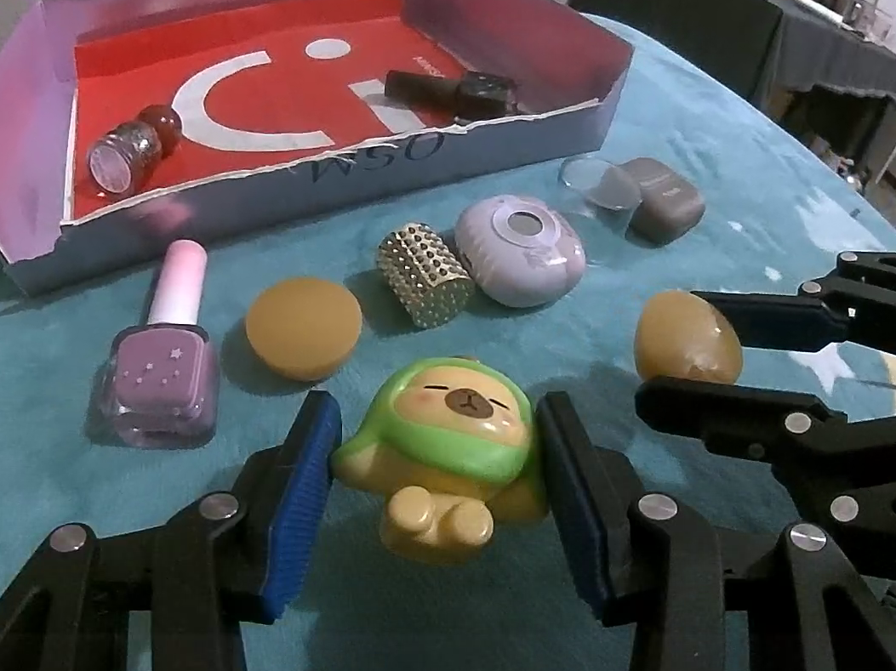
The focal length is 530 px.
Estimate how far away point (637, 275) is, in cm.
22.4
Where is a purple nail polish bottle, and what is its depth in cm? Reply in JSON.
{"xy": [162, 367], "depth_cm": 14.1}
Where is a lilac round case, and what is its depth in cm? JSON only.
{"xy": [516, 248], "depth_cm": 19.2}
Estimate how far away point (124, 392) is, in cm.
13.3
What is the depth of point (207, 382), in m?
0.14
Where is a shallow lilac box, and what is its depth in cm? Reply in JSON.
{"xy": [11, 152], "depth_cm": 17.6}
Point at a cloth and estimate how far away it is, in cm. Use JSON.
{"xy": [734, 25], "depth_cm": 96.4}
